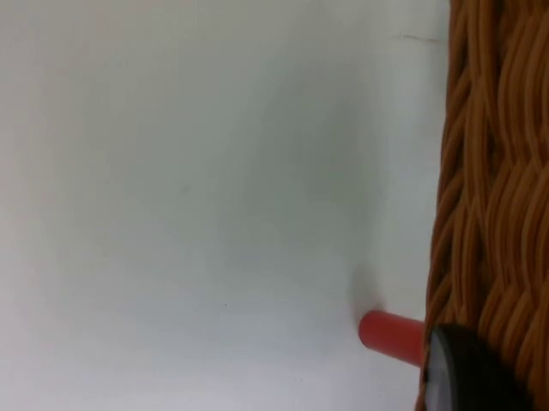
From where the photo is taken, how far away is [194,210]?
33.0cm

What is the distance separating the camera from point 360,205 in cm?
38.3

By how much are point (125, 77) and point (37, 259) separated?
0.384ft

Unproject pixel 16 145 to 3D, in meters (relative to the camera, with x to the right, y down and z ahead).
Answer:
(-0.142, -0.038, 0.289)

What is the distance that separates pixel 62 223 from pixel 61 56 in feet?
0.311

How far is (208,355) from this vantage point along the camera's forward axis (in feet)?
1.087

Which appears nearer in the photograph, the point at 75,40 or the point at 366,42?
the point at 75,40

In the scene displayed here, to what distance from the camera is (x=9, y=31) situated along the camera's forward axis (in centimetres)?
29.0

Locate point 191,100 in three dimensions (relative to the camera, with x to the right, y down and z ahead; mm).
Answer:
(-54, -72, 332)

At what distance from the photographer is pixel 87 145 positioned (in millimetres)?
305

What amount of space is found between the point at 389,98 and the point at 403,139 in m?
0.033

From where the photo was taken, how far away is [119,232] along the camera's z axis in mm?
311

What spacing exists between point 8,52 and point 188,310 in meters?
0.178

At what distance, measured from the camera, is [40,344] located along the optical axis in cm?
29.1

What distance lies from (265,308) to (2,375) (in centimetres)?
15.5

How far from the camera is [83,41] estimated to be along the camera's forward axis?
306 millimetres

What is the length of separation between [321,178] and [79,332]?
0.184 m

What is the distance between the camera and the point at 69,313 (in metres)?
0.298

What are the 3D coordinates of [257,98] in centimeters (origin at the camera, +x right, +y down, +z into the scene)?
(-1.3, -7.8, 35.1)

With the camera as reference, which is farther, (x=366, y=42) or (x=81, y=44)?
(x=366, y=42)
